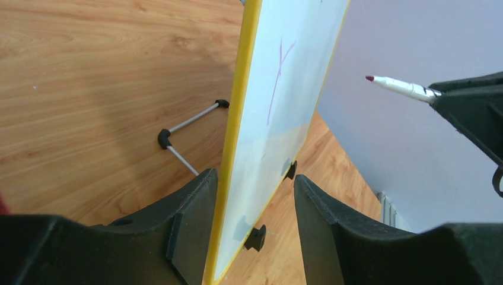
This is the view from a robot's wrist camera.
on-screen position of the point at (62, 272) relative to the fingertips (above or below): below
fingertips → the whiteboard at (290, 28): 9.2 cm
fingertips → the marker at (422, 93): 13.2 cm
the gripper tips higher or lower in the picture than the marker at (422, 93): lower
